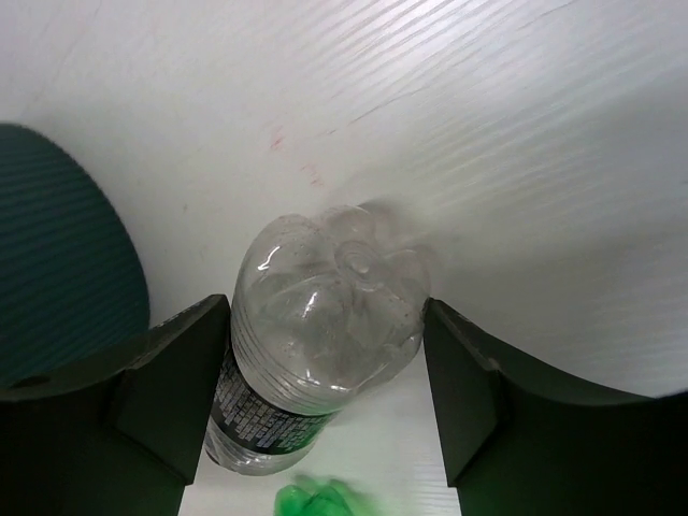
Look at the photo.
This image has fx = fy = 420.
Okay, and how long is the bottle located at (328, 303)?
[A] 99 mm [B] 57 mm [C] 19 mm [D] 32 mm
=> A
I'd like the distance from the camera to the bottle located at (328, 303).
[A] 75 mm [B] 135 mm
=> B
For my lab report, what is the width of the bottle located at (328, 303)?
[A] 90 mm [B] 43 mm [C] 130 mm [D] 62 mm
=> D
